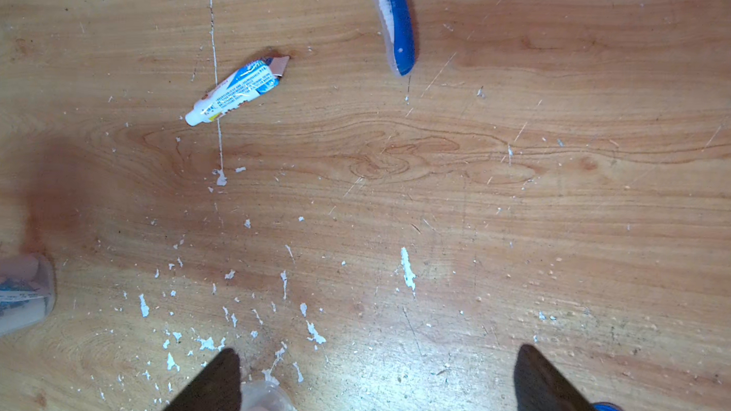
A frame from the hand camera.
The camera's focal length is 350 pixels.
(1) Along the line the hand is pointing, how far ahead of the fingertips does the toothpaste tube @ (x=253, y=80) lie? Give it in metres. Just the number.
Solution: 0.207
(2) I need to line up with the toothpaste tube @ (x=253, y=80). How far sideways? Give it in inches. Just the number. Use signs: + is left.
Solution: +3.9
